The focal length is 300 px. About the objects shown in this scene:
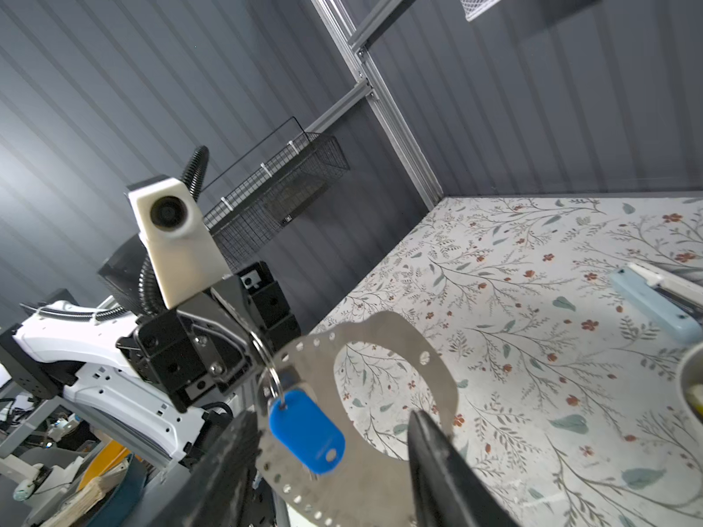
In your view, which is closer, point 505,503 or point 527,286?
point 505,503

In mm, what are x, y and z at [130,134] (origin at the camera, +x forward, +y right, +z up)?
(617, -489, 268)

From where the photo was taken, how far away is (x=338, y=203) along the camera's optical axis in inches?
33.19

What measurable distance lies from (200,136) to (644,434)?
2.791ft

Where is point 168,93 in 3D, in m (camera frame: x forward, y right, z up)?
(0.633, -0.414, 0.360)

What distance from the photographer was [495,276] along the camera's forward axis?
0.548m

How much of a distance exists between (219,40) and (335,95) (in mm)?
297

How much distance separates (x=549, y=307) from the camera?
1.459 feet

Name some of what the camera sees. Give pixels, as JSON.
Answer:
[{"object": "keyring", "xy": [305, 429]}]

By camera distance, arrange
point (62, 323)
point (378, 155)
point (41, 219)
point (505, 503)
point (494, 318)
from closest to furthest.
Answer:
point (505, 503) → point (62, 323) → point (494, 318) → point (41, 219) → point (378, 155)

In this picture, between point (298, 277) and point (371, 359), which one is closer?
point (371, 359)

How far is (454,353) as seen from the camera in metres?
0.481

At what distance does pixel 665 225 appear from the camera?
433 mm

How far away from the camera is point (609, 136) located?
50.0cm

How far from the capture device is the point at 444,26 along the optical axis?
1.876ft

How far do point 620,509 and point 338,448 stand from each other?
298mm

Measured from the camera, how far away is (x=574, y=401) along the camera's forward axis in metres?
0.347

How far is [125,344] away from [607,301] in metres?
0.586
